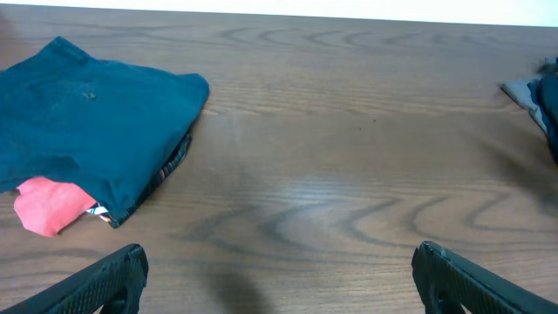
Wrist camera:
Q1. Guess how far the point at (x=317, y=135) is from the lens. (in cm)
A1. 49.8 cm

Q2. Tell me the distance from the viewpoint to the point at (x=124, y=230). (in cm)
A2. 37.2 cm

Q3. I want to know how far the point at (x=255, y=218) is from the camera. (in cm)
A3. 39.9 cm

